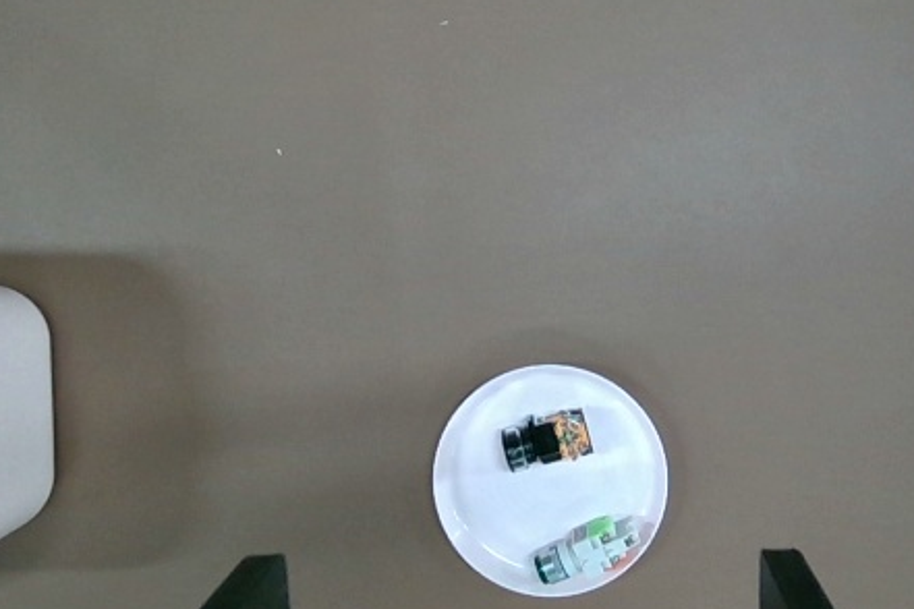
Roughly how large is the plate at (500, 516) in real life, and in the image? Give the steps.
Actual size ~ 18.4 cm
Opposite edges: (434, 480), (666, 480)
Apparent size = 666 - 434 = 232 px
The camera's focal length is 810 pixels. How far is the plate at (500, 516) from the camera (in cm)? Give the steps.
Depth = focal length * actual size / apparent size = 810 * 18.4 / 232 = 64.2 cm
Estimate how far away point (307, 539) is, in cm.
65.0
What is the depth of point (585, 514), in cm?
64.2
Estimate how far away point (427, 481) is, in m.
0.648
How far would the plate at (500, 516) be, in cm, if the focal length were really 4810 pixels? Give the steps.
Depth = focal length * actual size / apparent size = 4810 * 18.4 / 232 = 381.5 cm
